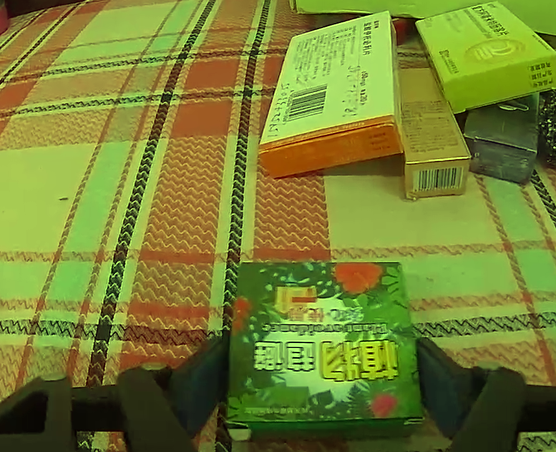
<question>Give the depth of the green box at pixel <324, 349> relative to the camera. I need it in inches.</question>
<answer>approximately 5.4 inches</answer>
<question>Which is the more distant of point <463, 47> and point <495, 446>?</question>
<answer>point <463, 47></answer>
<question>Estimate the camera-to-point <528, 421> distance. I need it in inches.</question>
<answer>approximately 3.2 inches</answer>
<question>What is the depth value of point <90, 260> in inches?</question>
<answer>approximately 7.7 inches</answer>
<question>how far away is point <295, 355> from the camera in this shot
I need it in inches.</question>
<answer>approximately 5.3 inches</answer>
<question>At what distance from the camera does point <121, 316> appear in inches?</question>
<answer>approximately 6.9 inches</answer>
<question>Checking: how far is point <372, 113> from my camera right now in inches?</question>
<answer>approximately 7.7 inches</answer>
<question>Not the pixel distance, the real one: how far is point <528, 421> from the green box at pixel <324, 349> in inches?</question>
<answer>approximately 2.7 inches</answer>
